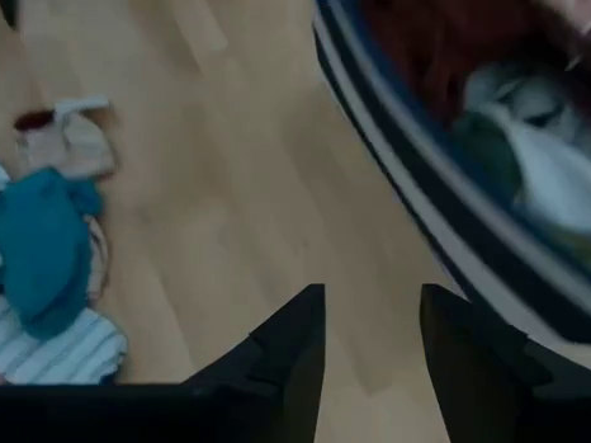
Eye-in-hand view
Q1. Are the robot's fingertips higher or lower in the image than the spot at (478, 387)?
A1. higher

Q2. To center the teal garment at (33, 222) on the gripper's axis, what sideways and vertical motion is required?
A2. left 28.9 cm and down 6.9 cm

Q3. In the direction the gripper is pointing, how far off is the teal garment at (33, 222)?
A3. approximately 25.8 cm

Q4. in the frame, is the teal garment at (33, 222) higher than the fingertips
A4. yes

